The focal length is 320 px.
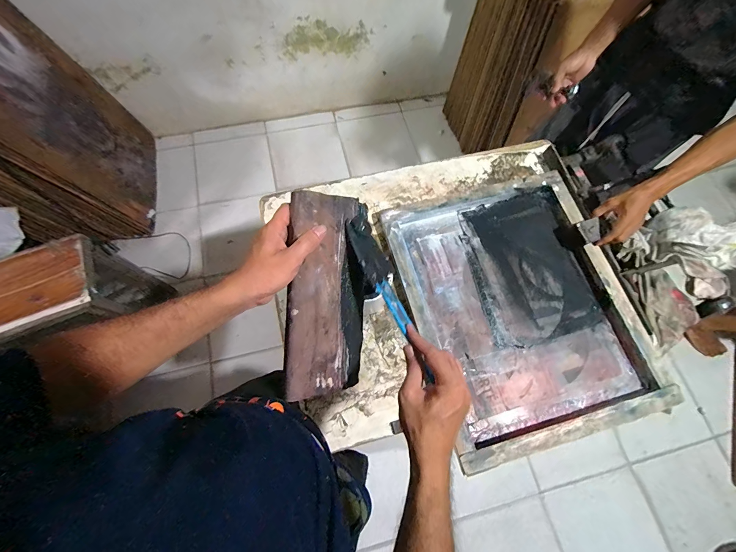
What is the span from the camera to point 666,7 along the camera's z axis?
698mm

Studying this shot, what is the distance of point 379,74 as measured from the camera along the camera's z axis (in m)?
1.747

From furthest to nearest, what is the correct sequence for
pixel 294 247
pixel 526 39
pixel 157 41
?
pixel 157 41
pixel 526 39
pixel 294 247

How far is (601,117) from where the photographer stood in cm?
87.8

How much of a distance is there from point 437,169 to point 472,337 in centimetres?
43.9

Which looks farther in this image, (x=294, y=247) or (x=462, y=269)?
(x=462, y=269)

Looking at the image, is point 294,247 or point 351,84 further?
point 351,84

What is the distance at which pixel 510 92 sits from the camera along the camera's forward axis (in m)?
1.369

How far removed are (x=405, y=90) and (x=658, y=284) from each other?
1.632 meters

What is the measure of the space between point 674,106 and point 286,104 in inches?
65.49

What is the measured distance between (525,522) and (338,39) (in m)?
2.246

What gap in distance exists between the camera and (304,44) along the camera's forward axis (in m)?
1.524

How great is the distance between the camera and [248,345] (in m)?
1.417

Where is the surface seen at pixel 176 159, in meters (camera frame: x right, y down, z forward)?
(-1.034, -0.628, 1.709)

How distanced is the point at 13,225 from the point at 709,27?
6.843 feet

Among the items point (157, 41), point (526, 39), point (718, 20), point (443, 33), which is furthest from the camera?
point (443, 33)

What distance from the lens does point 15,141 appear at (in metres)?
1.043

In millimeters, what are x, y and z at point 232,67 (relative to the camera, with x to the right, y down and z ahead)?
(-665, -1018, 1549)

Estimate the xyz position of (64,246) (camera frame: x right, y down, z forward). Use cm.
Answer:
(-89.6, -8.8, 93.4)

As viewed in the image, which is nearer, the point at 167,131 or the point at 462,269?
the point at 462,269

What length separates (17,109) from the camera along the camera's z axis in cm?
106.1

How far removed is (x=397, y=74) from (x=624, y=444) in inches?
83.38

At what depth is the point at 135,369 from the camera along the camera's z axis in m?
0.341
